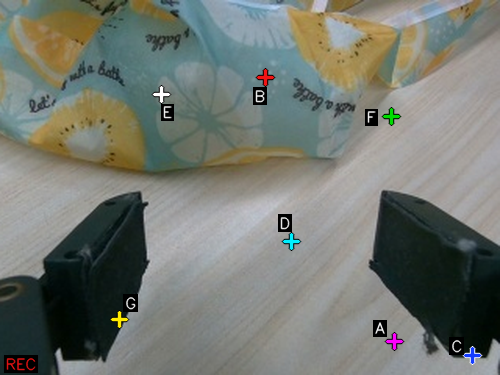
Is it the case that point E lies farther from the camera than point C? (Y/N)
Y

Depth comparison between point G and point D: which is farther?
point D

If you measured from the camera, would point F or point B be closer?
point B

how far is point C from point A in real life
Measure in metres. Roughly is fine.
roughly 0.05 m

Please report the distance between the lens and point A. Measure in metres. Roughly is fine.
roughly 0.12 m

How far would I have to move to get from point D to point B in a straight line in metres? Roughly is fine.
roughly 0.06 m

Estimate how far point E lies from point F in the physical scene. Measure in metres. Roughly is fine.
roughly 0.11 m

